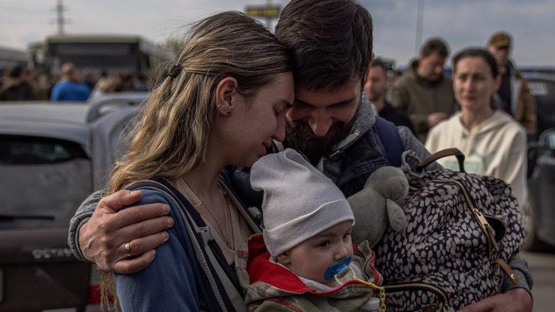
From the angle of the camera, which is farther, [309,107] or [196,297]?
[309,107]

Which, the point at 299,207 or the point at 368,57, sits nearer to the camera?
the point at 299,207

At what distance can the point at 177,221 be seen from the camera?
1500 mm

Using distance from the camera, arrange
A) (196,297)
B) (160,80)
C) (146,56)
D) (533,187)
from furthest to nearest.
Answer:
(146,56) > (533,187) > (160,80) > (196,297)

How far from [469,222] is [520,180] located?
2155 millimetres

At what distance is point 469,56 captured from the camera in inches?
167

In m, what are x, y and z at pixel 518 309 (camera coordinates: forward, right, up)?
(1.82, 0.65, -0.42)

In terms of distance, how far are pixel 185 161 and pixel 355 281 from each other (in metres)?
0.49

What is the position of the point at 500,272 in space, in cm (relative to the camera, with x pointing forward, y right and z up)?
(182, 60, -32)

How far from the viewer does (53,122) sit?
3.64m

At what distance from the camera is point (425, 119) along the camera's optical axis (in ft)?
19.3

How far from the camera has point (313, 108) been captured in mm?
1899

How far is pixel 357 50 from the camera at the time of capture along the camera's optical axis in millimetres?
1858

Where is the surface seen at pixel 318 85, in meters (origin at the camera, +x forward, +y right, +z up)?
(1.81, 0.11, 0.19)

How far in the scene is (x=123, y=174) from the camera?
63.2 inches

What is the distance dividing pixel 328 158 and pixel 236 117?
43 cm

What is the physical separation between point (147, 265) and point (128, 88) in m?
13.1

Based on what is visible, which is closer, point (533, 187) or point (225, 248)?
point (225, 248)

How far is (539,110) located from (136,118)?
9.57 m

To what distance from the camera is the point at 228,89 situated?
159 centimetres

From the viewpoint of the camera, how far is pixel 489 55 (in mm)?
4229

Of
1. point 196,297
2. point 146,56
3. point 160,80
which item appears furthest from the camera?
point 146,56

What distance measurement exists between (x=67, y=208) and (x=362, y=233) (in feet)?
6.59
